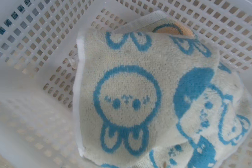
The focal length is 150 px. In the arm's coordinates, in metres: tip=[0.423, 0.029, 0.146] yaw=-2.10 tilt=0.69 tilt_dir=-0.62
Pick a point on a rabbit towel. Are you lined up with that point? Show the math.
Rabbit towel: at (129, 97)
Where the gripper would land if lowered vertically: (114, 154)
Gap right in the picture ≈ 0.010 m
Gap up in the picture ≈ 0.041 m
Picture right, in the arm's axes = (cos(yaw), sin(yaw)) = (cos(-2.10), sin(-2.10)) = (-0.505, -0.863)
Picture up, in the arm's axes = (-sin(yaw), cos(yaw)) = (0.863, -0.505)
Move = gap right × picture right + gap up × picture up = 0.010 × (-0.505, -0.863) + 0.041 × (0.863, -0.505) = (0.030, -0.029) m
Target = tip + move = (0.423, 0.029) + (0.030, -0.029) = (0.453, 0.000) m
Length of the move = √(0.030² + (-0.029)²) = 0.042 m
Lined up (within 0.02 m)? 0.042 ≥ 0.02, so no
